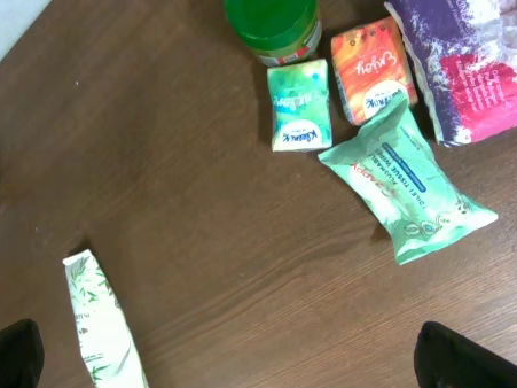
How far is the green-lidded jar beyond where the jaws currently end, along the gripper axis in millimeters? Digits only. 230
Compute the lateral displacement of the green-lidded jar from the center of the fingertips. (Unit: millimeters) right by 32
Fingertips to the purple pack at x=503, y=57, what's the distance in millimeters? Digits only. 274
Tell me whether the wipes pack at x=406, y=188 is left or right of the end effector. right
depth from camera for the wipes pack at x=406, y=188
(Unit: millimeters) Digits only. 293
